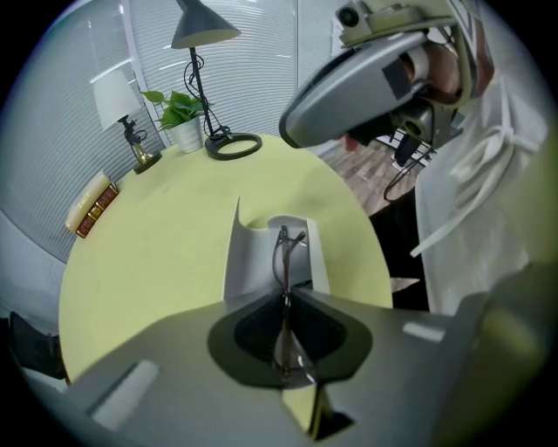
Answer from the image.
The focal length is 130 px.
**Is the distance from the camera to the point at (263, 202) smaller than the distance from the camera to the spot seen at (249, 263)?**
nope

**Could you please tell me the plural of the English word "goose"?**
Geese

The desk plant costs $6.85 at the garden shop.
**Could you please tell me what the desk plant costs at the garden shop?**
The desk plant costs $6.85.

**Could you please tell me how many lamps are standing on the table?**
Two lamps

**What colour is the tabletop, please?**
Pale yellow

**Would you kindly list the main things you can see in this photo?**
There are lamps, a potted plant, a round table, a pair of glasses, a white holder and gripper devices.

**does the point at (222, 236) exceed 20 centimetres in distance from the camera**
nope

